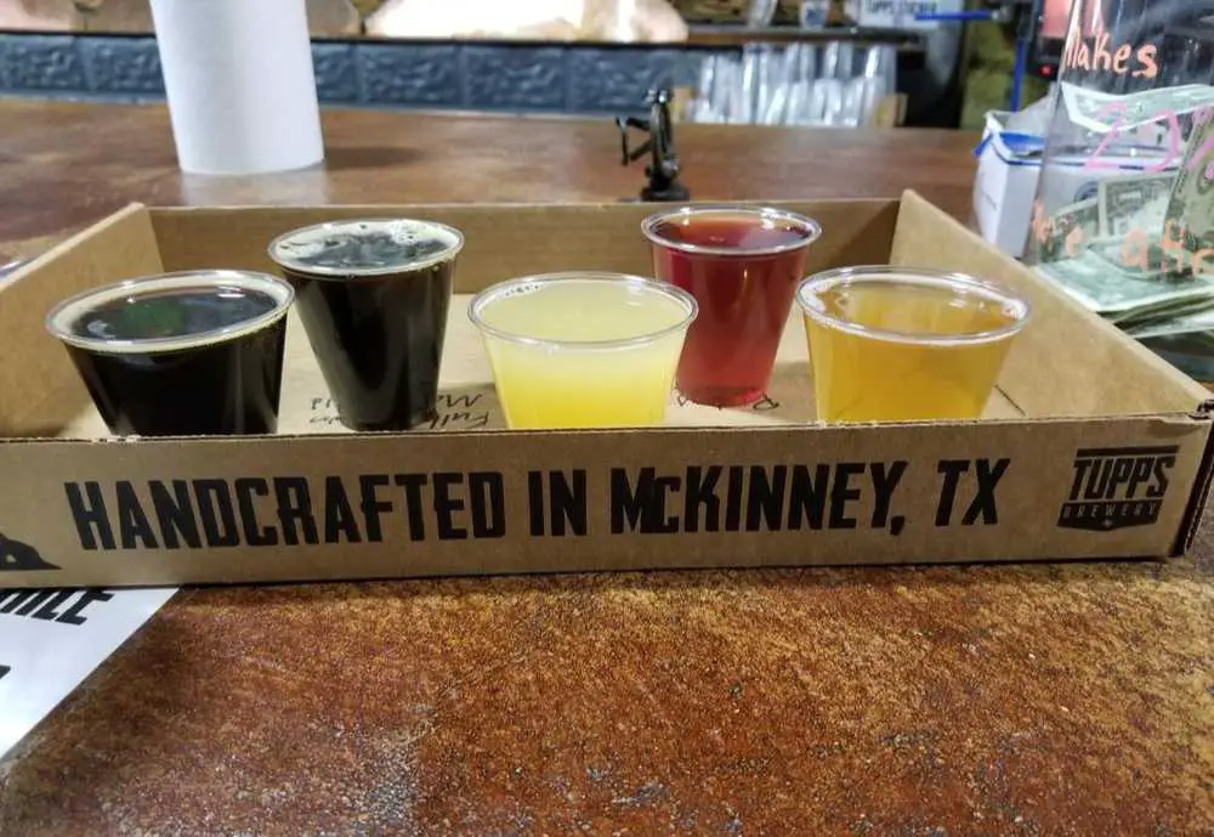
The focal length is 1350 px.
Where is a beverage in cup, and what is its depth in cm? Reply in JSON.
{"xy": [180, 351], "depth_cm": 38.6}
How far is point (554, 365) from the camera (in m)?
0.408
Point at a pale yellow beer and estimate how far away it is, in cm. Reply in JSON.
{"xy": [906, 341], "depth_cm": 40.6}
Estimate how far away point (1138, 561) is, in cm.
38.3
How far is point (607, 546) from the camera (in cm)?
37.8
